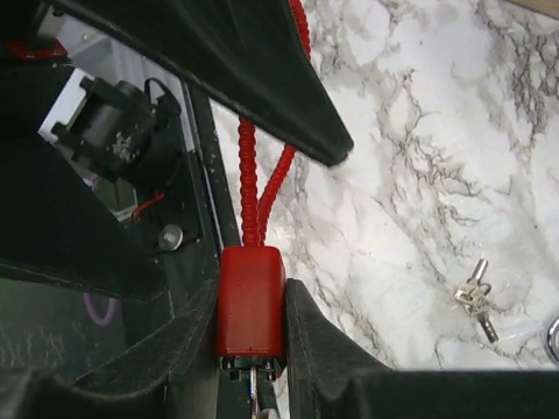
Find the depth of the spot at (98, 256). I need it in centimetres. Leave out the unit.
16.1
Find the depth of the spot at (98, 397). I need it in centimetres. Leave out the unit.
4.3
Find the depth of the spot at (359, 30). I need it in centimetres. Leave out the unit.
50.9
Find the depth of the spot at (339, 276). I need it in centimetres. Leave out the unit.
42.5
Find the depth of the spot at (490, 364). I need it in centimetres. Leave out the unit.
35.8
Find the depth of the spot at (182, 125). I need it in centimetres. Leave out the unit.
55.5
